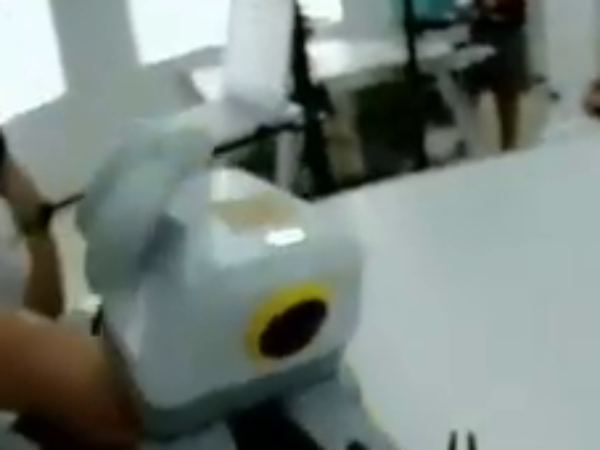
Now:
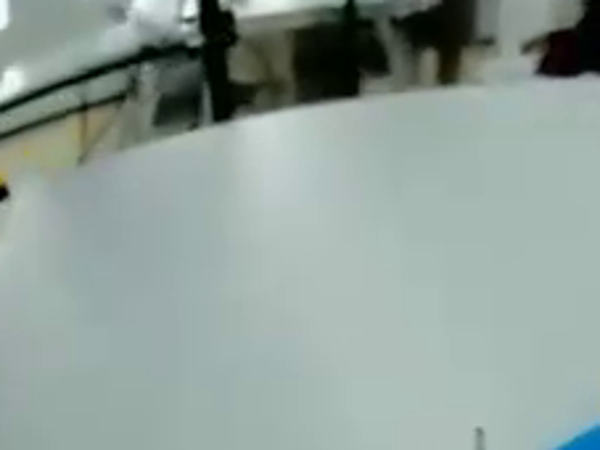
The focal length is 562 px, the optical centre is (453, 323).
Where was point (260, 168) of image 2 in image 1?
[379, 237]
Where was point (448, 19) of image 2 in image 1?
[502, 67]
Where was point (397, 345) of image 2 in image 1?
[546, 380]
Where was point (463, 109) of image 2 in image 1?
[544, 169]
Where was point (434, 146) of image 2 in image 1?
[534, 208]
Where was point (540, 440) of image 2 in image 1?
out of view
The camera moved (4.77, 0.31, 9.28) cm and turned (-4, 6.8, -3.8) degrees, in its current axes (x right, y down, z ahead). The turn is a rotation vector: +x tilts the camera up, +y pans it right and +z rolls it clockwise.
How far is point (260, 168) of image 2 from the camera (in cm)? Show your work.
In image 1: (379, 237)
Lens distortion: too large to triangulate
Estimated depth ≈ 50.0 cm
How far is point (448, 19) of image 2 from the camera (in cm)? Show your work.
In image 1: (502, 67)
Lens distortion: too large to triangulate
Estimated depth ≈ 214.5 cm
